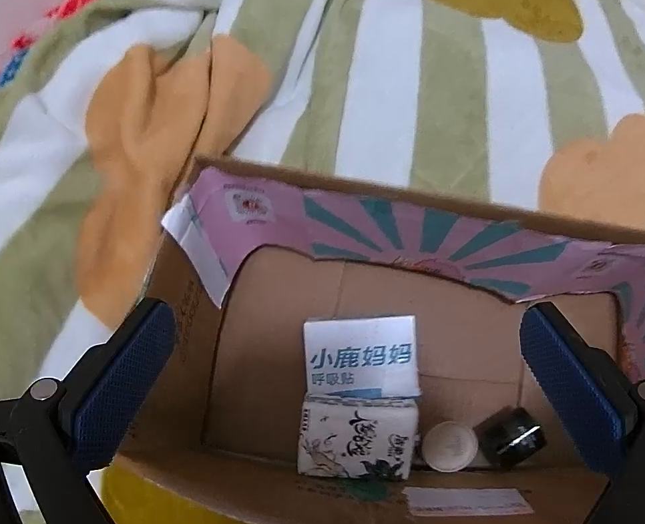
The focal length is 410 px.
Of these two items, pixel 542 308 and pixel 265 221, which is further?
pixel 265 221

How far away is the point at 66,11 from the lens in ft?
1.557

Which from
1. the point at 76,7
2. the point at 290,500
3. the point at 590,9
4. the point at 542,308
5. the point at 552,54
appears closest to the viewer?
the point at 542,308

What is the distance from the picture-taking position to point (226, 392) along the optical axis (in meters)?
0.267

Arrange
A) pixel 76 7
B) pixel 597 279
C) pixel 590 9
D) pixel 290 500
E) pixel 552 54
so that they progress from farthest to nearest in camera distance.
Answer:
1. pixel 76 7
2. pixel 590 9
3. pixel 552 54
4. pixel 597 279
5. pixel 290 500

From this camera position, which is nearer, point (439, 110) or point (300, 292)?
point (300, 292)

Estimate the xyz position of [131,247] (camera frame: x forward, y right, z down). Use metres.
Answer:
(0.283, -0.142, -0.006)

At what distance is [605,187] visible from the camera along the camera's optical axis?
0.307 meters

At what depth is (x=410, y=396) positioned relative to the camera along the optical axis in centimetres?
23.1

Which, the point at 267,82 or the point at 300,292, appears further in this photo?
the point at 267,82

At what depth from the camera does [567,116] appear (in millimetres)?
338

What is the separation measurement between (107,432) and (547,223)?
0.690ft

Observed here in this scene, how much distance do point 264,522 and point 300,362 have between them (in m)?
0.128

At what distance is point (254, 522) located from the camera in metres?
0.156

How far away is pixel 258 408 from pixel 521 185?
0.907ft

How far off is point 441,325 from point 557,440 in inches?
4.91

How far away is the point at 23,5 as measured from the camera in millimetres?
429

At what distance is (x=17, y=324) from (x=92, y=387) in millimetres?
223

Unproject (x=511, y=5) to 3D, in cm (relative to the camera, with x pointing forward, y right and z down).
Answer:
(41.4, 24.6, -32.5)

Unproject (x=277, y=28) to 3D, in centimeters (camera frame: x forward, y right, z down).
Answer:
(35.8, -4.8, -22.9)

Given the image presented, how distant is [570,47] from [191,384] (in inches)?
20.59

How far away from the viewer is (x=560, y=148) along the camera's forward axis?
32.8cm

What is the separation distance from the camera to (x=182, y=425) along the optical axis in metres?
0.231
